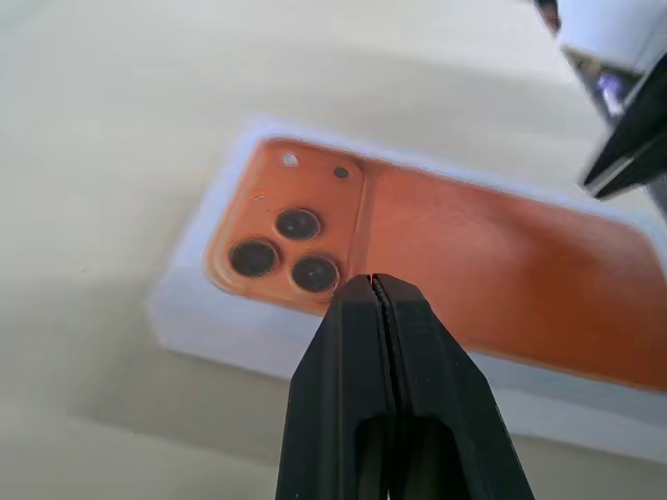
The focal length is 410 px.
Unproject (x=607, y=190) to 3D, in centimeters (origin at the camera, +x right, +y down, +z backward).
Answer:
(8.6, -1.9, -12.8)

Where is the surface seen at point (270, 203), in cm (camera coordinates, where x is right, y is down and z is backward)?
(-2.0, -1.5, -12.8)

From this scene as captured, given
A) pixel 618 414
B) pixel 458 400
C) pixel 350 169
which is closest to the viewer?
pixel 458 400

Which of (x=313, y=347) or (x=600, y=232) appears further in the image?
(x=600, y=232)

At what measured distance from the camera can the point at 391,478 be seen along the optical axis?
6.2 centimetres

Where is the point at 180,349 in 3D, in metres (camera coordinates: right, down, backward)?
(-0.042, 0.027, -0.112)

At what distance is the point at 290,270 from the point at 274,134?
0.060 m

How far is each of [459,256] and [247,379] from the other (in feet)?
0.235

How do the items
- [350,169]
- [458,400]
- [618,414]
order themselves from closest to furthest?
[458,400] → [618,414] → [350,169]

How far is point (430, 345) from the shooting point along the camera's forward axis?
67 millimetres

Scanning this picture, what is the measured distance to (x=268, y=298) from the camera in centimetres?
10.8

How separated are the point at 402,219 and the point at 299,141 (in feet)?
0.158

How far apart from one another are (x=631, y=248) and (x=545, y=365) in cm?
6.7

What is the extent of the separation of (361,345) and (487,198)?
3.91 inches

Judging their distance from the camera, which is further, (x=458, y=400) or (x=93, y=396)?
(x=93, y=396)

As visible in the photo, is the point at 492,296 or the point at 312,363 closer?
the point at 312,363

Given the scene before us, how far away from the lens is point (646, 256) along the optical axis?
140mm

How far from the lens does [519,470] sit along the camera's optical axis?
55mm

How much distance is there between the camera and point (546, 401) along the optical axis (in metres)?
0.102

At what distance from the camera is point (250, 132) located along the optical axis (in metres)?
0.154

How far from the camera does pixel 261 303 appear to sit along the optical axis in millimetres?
108

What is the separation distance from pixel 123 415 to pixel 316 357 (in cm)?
6.7

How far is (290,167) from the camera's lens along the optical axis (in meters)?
0.139
